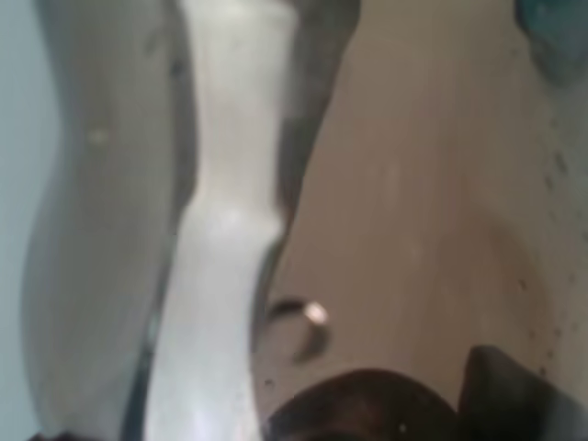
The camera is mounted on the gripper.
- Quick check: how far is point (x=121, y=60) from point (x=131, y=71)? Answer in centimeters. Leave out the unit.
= 0.6
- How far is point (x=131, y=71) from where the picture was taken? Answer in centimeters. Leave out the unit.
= 23.3
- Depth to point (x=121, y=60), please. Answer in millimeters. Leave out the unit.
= 233
